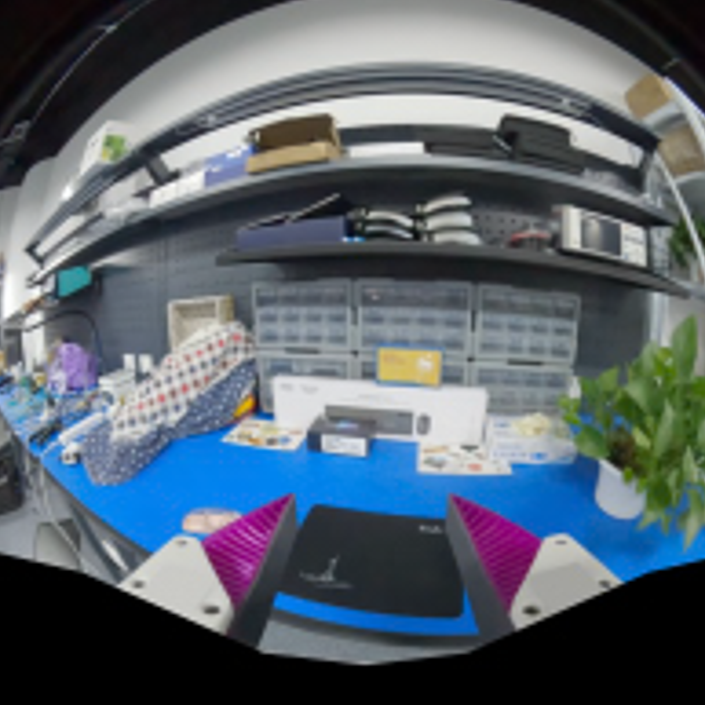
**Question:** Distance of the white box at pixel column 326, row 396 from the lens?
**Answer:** About 79.1 centimeters

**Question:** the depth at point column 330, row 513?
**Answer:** About 50.6 centimeters

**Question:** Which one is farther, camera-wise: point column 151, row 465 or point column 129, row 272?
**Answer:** Point column 129, row 272

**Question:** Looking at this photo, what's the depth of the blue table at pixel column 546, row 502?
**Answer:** About 47.9 centimeters

